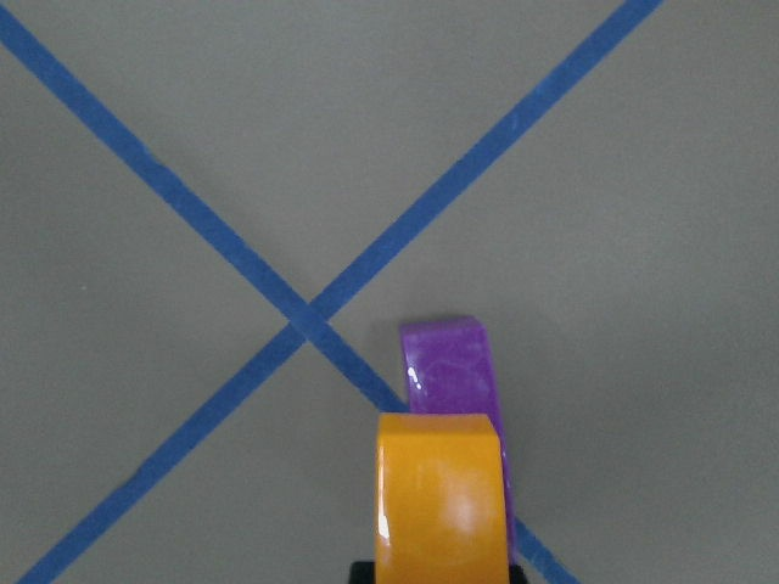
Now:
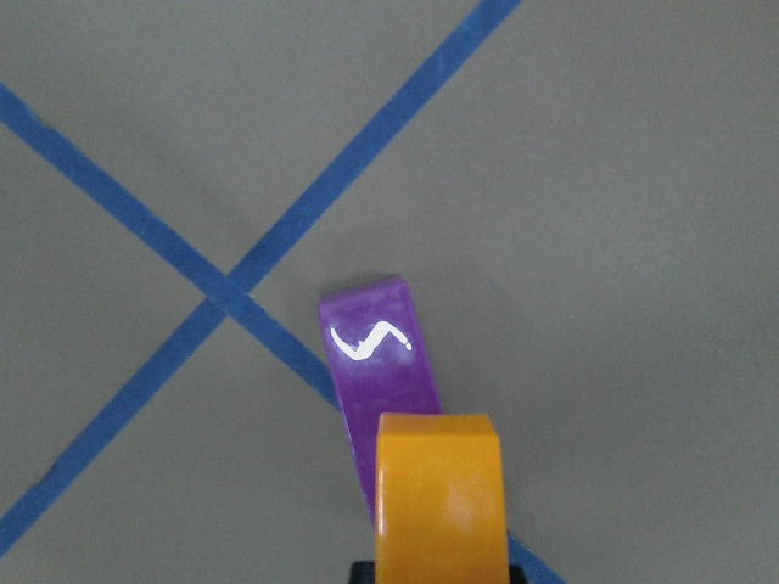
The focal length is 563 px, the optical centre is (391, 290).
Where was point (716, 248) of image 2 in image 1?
[757, 300]
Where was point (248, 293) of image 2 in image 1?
[327, 321]
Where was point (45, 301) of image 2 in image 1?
[144, 319]
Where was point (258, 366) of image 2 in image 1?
[331, 388]
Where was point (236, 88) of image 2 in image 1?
[329, 136]
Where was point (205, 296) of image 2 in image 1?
[288, 321]
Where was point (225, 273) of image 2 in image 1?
[308, 301]
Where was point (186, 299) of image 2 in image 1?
[271, 324]
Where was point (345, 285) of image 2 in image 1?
[415, 317]
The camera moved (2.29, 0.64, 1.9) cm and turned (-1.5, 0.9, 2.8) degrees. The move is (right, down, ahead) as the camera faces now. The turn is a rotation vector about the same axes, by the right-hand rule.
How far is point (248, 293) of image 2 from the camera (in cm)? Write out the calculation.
Match in image 1: (327, 321)
Lens distortion: small
With the camera's turn undone = (327, 321) rotated by (1.5, -0.9, -2.8) degrees = (319, 310)
Parallax in x = 319 - 248 = 71 px
Pixels from centre = 319 - 391 = -72 px
Depth = (focal length * move right - pixels from centre * move ahead) / parallax = (563 * 2.29 - (-72) * 1.9) / 71 = (1289.27 - (-136.8)) / 71 = 1426.07 / 71 = 20.1 cm
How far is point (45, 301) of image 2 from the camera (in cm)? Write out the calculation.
Match in image 1: (144, 319)
Lens distortion: small
With the camera's turn undone = (144, 319) rotated by (1.5, -0.9, -2.8) degrees = (135, 317)
Parallax in x = 135 - 45 = 90 px
Pixels from centre = 135 - 391 = -256 px
Depth = (focal length * move right - pixels from centre * move ahead) / parallax = (563 * 2.29 - (-256) * 1.9) / 90 = (1289.27 - (-486.4)) / 90 = 1775.67 / 90 = 19.7 cm
